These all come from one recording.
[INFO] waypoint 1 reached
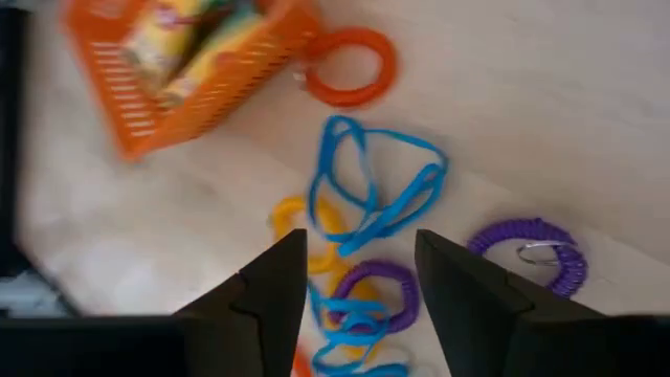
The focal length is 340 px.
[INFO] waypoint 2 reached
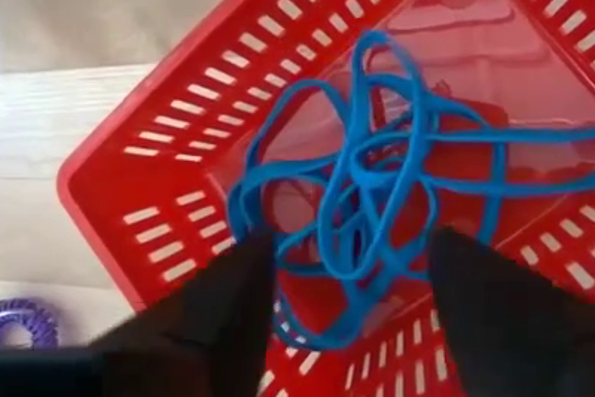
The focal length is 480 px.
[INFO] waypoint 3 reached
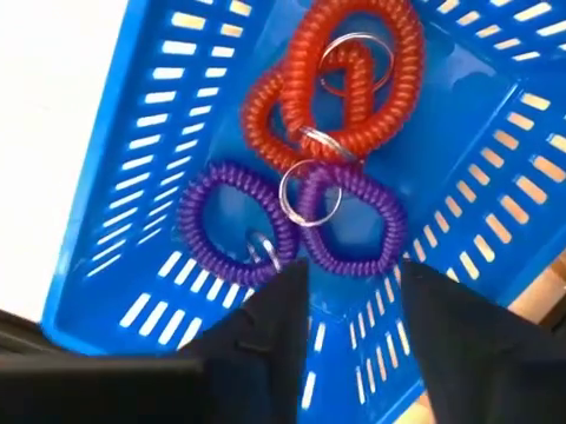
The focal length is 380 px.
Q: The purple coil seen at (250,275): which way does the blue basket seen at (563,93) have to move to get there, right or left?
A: left
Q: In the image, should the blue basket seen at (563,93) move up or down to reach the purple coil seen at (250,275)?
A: down
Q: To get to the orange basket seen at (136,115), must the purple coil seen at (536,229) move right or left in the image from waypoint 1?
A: left
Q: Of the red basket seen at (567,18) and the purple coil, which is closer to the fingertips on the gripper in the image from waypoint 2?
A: red basket
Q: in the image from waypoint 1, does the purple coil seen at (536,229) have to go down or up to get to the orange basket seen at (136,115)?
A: up
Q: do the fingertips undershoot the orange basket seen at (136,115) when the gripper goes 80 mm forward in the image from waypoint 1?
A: Yep
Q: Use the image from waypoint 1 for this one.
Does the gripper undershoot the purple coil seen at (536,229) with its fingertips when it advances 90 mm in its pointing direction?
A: Nope
